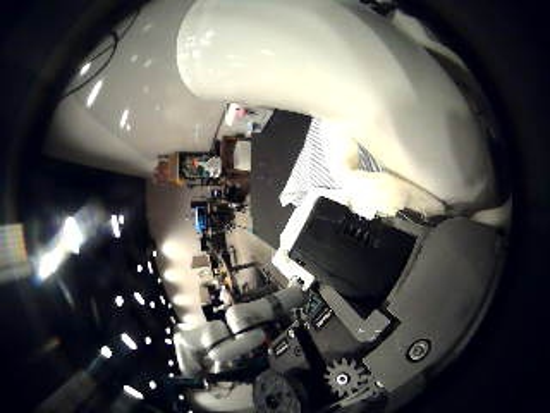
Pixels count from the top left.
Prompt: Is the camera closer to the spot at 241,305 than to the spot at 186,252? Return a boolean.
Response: true

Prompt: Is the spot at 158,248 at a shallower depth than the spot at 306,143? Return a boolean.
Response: false

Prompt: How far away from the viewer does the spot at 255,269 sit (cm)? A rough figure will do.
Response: about 284 cm

